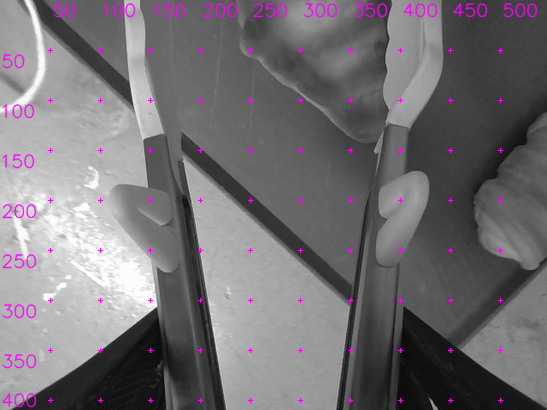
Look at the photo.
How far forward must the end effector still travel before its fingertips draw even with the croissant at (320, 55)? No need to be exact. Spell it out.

five inches

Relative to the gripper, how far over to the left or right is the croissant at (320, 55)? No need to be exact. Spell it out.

one inch to the right

